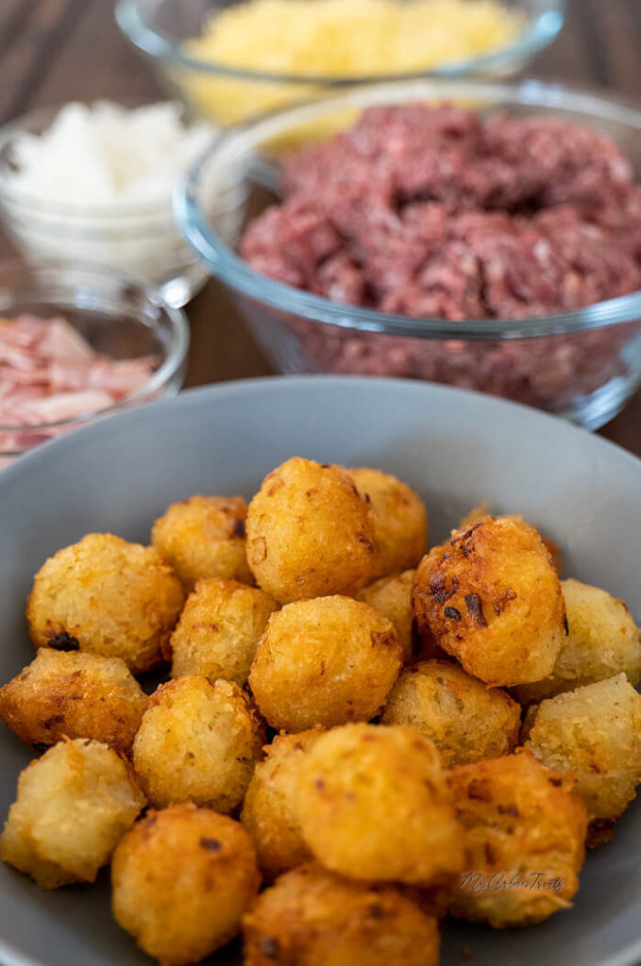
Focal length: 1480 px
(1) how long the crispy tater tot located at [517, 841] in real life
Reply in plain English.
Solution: About 0.029 metres, I think.
